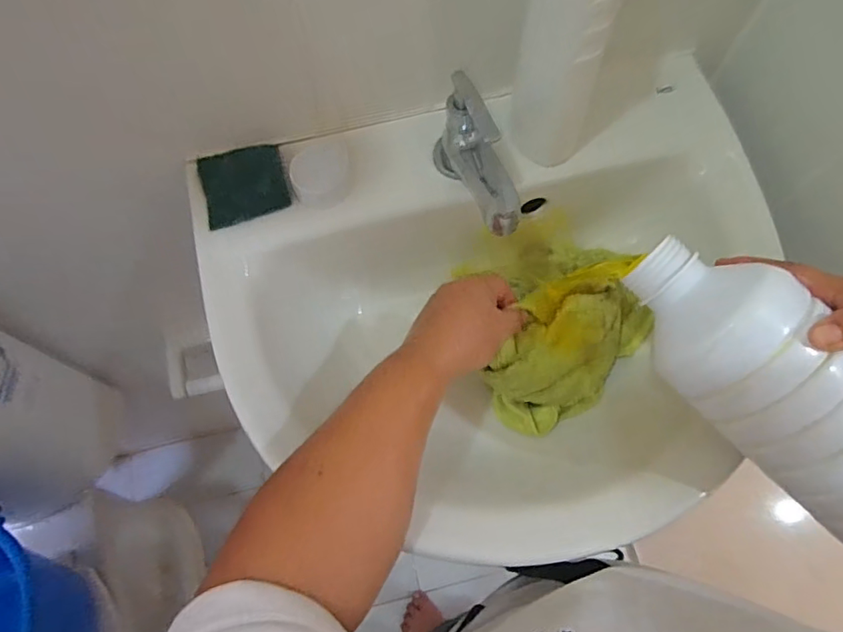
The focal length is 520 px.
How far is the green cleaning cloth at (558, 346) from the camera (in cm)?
45.9
